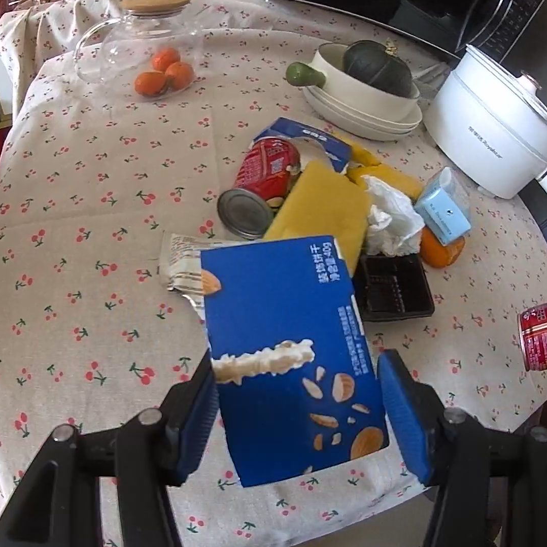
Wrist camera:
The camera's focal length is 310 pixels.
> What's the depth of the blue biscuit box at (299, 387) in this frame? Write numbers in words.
Ten centimetres.
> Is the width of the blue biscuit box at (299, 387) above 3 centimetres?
Yes.
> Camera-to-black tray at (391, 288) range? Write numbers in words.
Twenty-eight centimetres.
